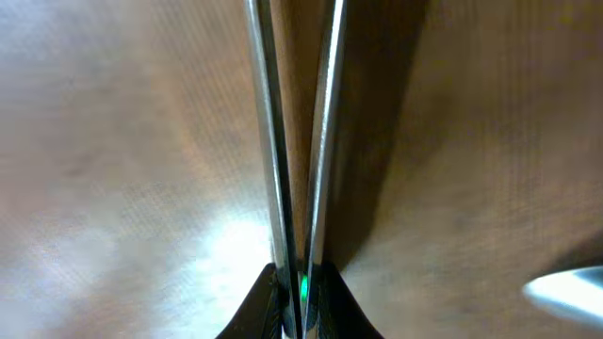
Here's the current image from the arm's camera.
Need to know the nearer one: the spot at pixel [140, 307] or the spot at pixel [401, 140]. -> The spot at pixel [401, 140]
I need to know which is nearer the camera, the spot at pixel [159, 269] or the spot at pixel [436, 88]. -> The spot at pixel [436, 88]
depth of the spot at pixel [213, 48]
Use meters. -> About 0.071 meters
